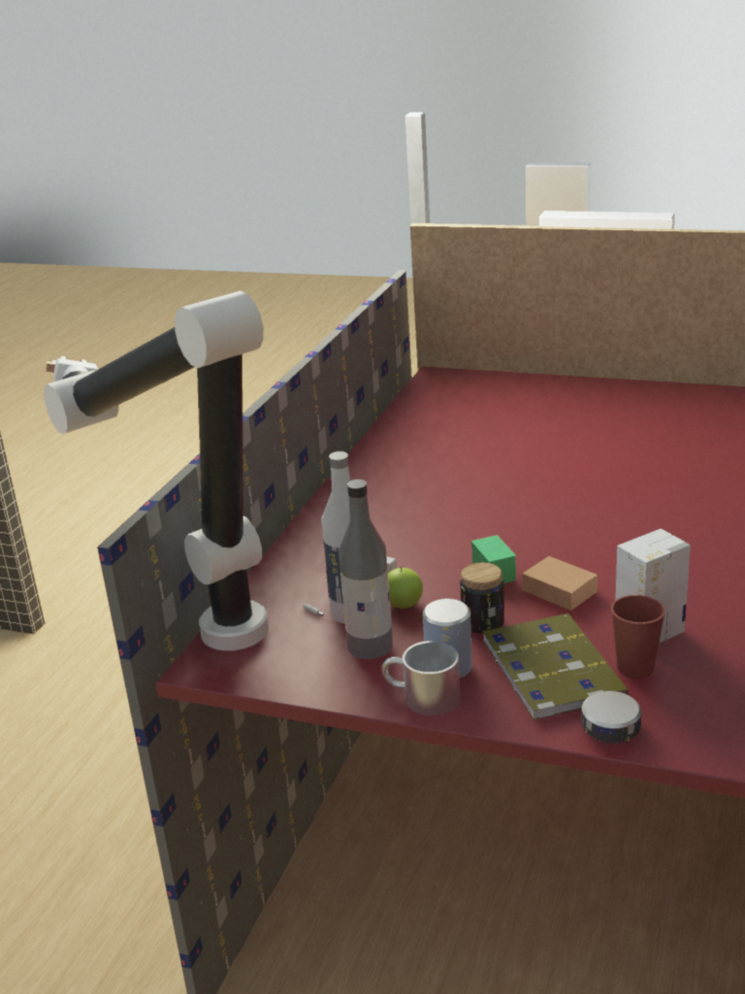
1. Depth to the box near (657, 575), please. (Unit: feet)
6 feet
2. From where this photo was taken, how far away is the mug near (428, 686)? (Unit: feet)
6 feet
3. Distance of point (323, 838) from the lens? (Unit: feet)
9 feet
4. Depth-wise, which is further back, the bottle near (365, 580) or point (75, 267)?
Point (75, 267)
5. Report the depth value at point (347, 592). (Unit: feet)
6 feet
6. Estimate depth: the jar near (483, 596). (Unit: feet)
6 feet
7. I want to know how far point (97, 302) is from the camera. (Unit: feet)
21 feet
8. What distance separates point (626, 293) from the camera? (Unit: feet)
9 feet
